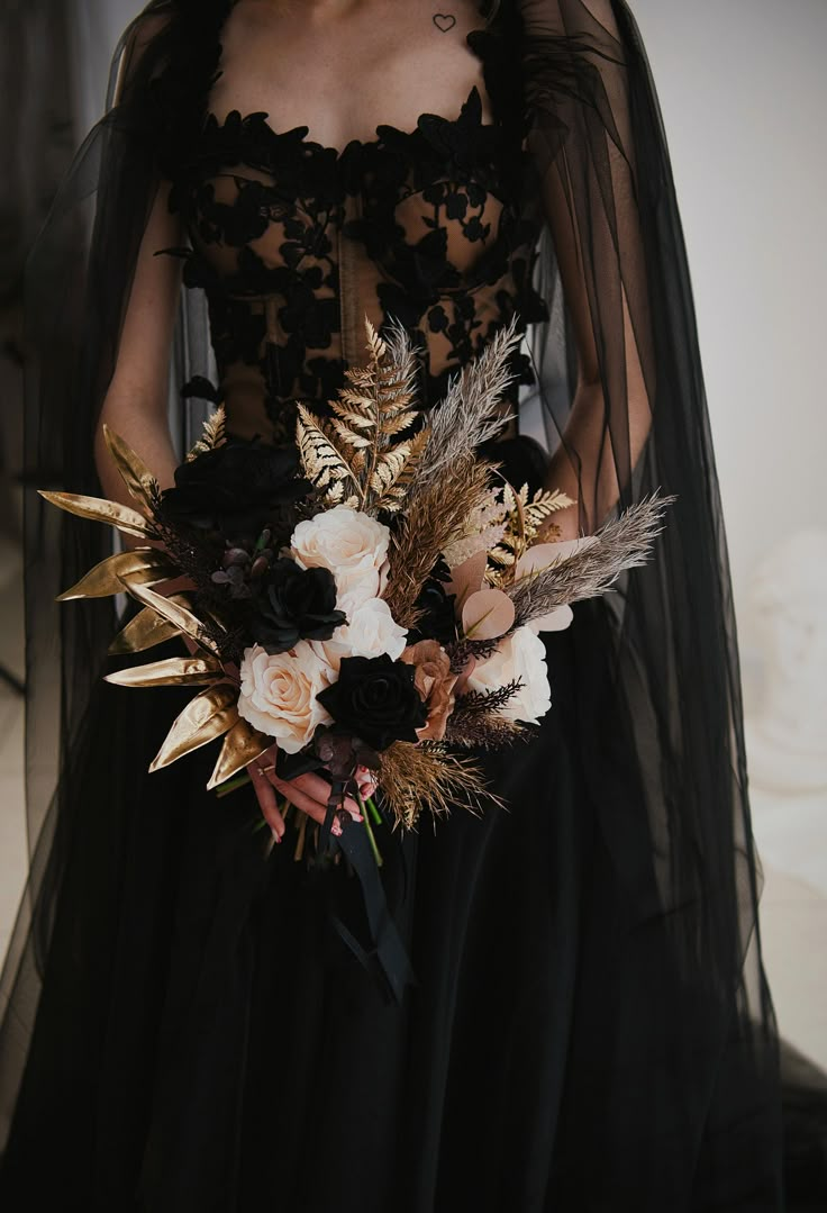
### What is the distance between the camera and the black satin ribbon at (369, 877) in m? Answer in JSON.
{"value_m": 1.161}

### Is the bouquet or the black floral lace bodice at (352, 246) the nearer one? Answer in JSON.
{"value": "bouquet"}

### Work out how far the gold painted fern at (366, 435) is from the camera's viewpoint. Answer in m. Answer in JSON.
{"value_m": 1.131}

